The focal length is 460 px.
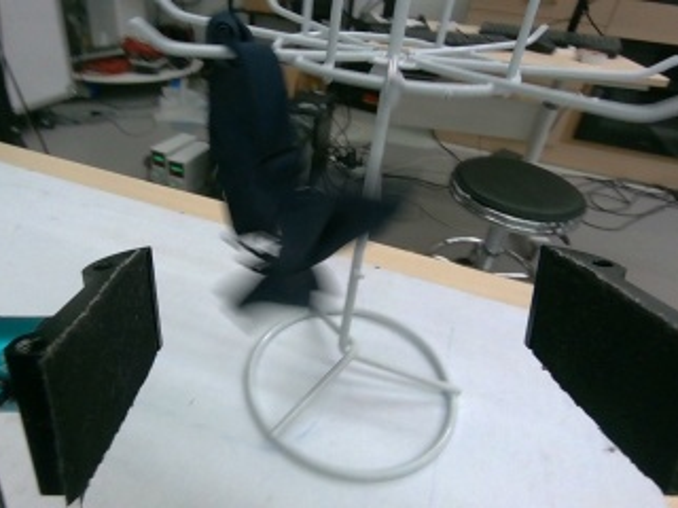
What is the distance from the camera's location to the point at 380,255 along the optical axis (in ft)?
1.502

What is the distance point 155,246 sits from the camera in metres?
0.399

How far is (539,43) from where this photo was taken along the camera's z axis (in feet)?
4.654

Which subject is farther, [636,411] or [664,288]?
[664,288]

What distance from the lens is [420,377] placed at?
12.27 inches

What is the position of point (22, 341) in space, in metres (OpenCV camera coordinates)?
(-0.044, 0.012, 0.060)

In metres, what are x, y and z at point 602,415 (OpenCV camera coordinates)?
(0.046, 0.028, 0.085)

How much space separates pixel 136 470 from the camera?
0.236 metres

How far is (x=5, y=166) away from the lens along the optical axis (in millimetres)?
484

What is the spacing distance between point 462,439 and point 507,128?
6.112 feet

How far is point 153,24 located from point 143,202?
3.091 m

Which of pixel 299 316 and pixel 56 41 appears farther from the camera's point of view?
pixel 56 41

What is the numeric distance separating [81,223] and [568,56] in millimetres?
1455

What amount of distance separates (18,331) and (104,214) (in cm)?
40.4

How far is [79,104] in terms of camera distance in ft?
8.072

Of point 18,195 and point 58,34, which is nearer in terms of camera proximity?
point 18,195

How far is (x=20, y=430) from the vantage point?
0.796ft
